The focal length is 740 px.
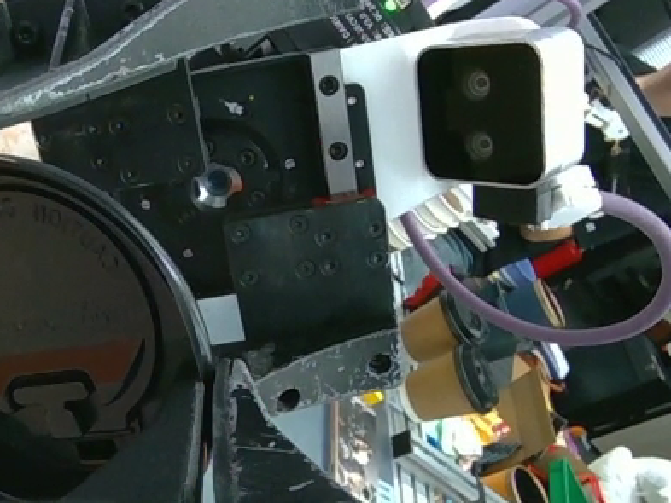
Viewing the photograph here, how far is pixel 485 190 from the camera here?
24.1 cm

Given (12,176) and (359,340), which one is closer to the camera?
(12,176)

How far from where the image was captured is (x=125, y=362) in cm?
14.7

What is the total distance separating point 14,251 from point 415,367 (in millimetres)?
884

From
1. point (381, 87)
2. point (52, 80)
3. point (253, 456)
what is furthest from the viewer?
point (381, 87)

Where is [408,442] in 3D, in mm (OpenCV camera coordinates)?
(81, 223, 874)

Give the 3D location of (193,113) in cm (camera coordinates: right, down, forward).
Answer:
(-4.3, -4.1, 21.8)

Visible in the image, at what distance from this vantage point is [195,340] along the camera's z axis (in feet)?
0.442

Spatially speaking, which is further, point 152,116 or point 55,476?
point 152,116

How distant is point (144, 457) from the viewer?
3.54 inches

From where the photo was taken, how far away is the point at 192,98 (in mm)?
217

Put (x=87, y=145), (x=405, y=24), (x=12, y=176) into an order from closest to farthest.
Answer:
(x=12, y=176), (x=87, y=145), (x=405, y=24)

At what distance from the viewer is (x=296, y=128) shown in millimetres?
235

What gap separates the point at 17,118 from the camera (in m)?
0.146

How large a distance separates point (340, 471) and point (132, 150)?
0.599 meters

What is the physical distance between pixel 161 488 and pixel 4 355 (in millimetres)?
94

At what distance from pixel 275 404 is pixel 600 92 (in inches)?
36.80

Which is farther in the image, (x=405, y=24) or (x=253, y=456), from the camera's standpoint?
(x=405, y=24)

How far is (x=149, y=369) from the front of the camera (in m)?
0.145

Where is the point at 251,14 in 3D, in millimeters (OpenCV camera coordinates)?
(-22, -61, 193)

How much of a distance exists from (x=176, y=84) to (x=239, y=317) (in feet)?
0.251

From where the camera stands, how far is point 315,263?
0.774ft

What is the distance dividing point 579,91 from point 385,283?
0.080 meters
